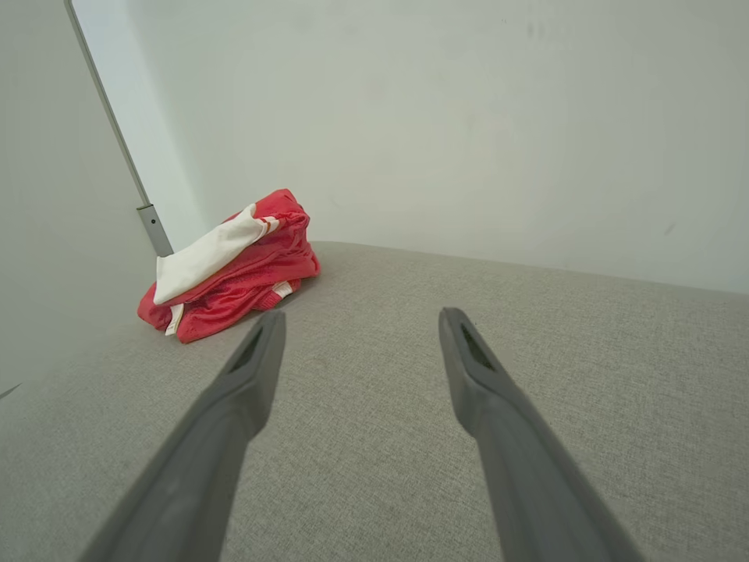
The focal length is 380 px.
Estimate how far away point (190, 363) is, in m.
0.357
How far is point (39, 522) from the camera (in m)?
0.247
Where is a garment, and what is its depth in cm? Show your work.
Location: (230, 266)
Endpoints: (147, 323), (306, 230)
Size in pixels = sqrt((306 - 147)^2 + (323 - 230)^2) = 184 px
Real size ≈ 20.2 cm
Depth = focal length * real size / size in pixels = 380 * 20.2 / 184 = 41.7 cm
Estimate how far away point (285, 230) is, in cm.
38.0
